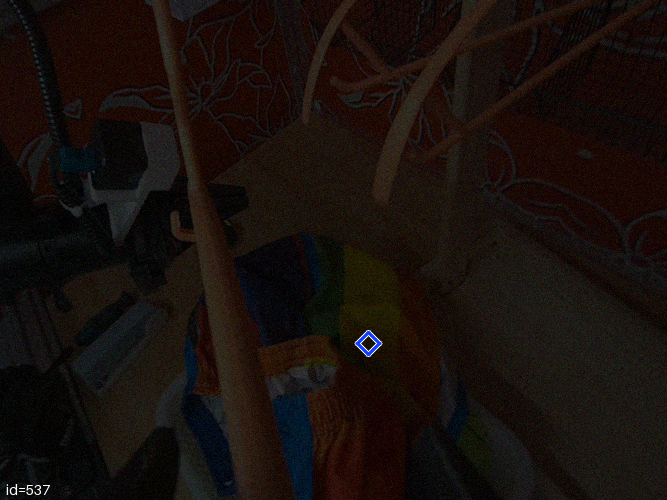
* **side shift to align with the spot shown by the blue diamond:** right 7.5 cm
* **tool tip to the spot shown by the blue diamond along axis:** 27.1 cm
